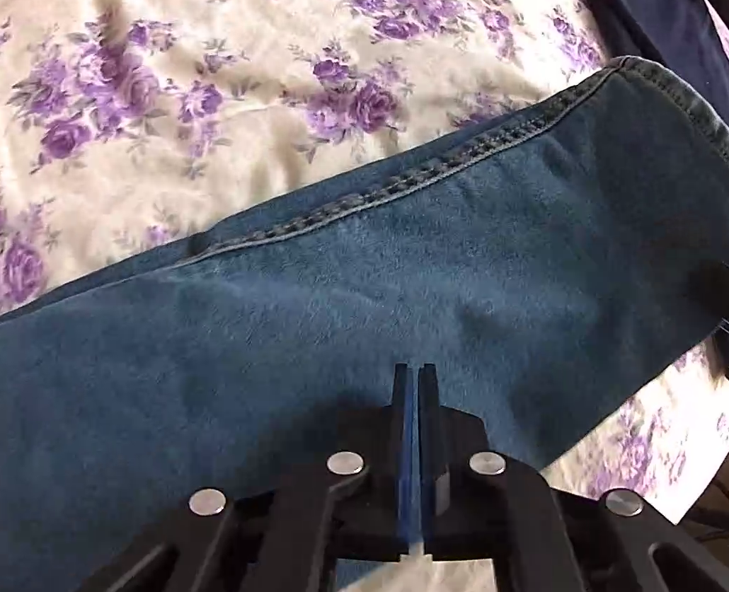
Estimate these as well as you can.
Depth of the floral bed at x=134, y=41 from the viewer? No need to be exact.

approx. 6 in

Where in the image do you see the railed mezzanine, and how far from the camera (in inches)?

no railed mezzanine in view

